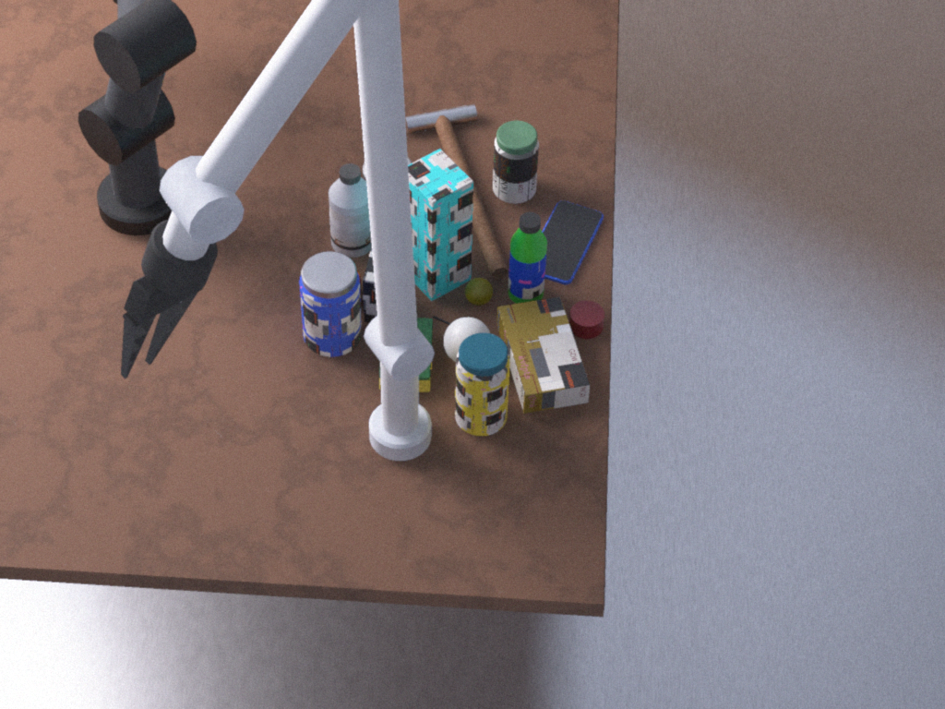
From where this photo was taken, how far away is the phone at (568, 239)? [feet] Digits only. 10
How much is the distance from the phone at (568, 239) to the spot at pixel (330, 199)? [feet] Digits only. 1
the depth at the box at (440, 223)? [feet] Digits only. 9
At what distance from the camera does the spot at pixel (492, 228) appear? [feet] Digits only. 10
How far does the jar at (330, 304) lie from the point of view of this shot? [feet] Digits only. 9
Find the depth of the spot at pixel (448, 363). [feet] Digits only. 9
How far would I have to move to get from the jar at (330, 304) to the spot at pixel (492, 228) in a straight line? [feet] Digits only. 1
